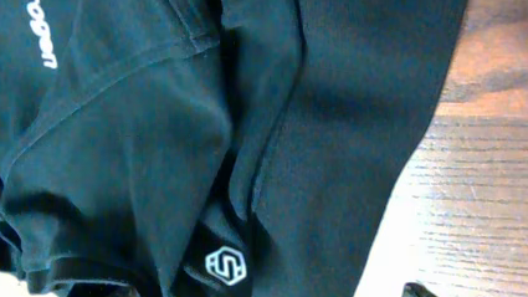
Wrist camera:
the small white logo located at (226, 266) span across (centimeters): 1.5
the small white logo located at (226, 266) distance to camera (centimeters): 17.8
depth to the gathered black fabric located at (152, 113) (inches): 7.3
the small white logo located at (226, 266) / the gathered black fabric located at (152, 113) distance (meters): 0.077
